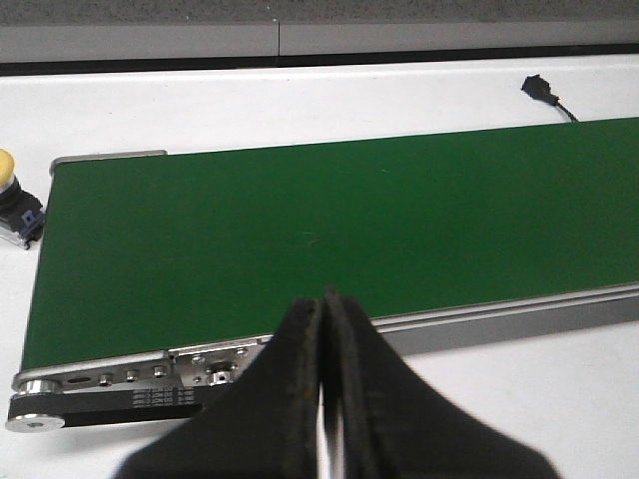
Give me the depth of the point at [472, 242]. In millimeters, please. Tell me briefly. From the lens, the point at [472, 242] is about 335 mm away.
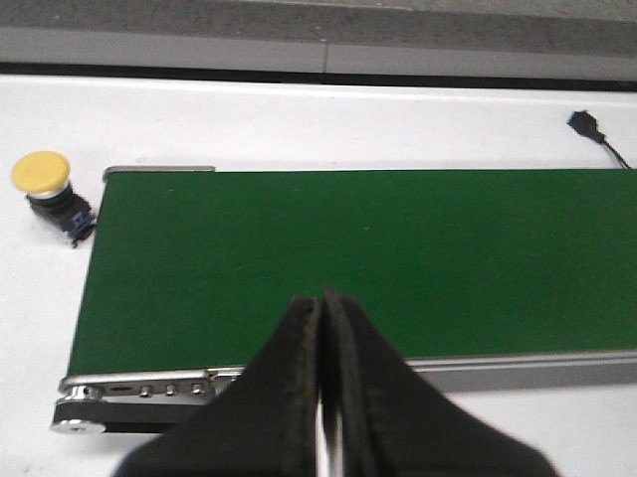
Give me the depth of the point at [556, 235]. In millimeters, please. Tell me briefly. From the lens, the point at [556, 235] is about 359 mm away.
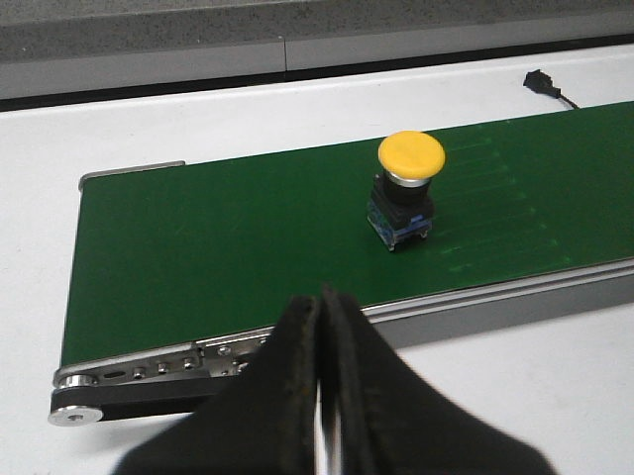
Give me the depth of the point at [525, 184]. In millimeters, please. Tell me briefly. From the lens, the point at [525, 184] is about 367 mm away.
